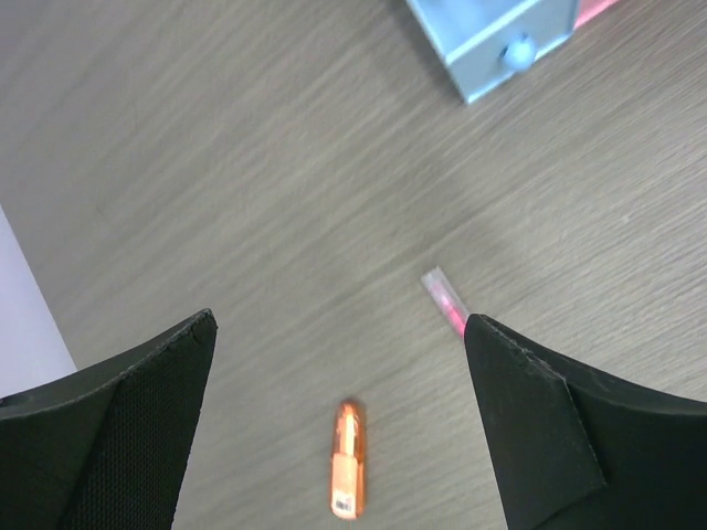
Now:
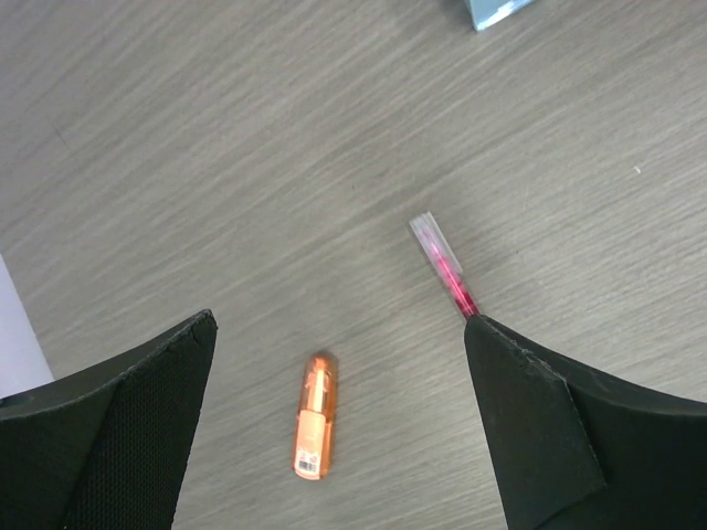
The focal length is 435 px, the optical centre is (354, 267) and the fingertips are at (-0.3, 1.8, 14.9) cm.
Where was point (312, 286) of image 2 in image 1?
[337, 338]
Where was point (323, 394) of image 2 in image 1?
[353, 438]
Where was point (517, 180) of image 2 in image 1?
[516, 234]
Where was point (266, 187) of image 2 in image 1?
[289, 250]
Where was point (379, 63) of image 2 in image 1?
[382, 135]
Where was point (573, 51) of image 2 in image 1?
[557, 116]
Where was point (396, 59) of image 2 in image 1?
[397, 130]
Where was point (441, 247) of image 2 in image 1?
[451, 299]
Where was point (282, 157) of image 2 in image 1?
[301, 223]
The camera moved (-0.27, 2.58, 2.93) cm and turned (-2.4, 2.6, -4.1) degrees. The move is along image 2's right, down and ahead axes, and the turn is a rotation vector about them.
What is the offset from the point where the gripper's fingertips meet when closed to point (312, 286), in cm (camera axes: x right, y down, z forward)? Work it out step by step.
In image 1: (337, 338)
Lens distortion: small
Corrected for the turn = (337, 338) rotated by (2.4, -2.6, 4.1) degrees = (313, 318)
Shift in y = 318 − 286 = 32 px
Pixels from centre = 318 − 267 = 51 px
Depth = (focal length × move down − pixels from centre × move ahead) ÷ shift = (435 × 2.58 − 51 × 2.93) ÷ 32 = (1122.3 − 149.43) ÷ 32 = 972.87 ÷ 32 = 30.4 cm
Right of the camera = (x − centre x) × depth ÷ focal length = (312 − 354) × 30.4 ÷ 435 = -2.9 cm
Down from the camera = (y − centre y) × depth ÷ focal length = (286 − 267) × 30.4 ÷ 435 = 1.3 cm
From the fingertips = (right, down, depth) − fingertips = (-2.9, 1.3, 30.4) − (-0.3, 1.8, 14.9) = (-2.6, -0.5, 15.5) cm
Between the fingers? no
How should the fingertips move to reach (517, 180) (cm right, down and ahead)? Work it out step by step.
In image 1: (516, 234)
Lens distortion: small
Corrected for the turn = (516, 234) rotated by (2.4, -2.6, 4.1) degrees = (497, 227)
Shift in y = 227 − 180 = 47 px
Pixels from centre = 227 − 267 = -40 px
Depth = (focal length × move down − pixels from centre × move ahead) ÷ shift = (435 × 2.58 − (-40) × 2.93) ÷ 47 = (1122.3 − (-117.2)) ÷ 47 = 1239.5 ÷ 47 = 26.4 cm
Right of the camera = (x − centre x) × depth ÷ focal length = (517 − 354) × 26.4 ÷ 435 = 9.9 cm
Down from the camera = (y − centre y) × depth ÷ focal length = (180 − 267) × 26.4 ÷ 435 = -5.3 cm
From the fingertips = (right, down, depth) − fingertips = (9.9, -5.3, 26.4) − (-0.3, 1.8, 14.9) = (10.2, -7.1, 11.5) cm
Between the fingers? no
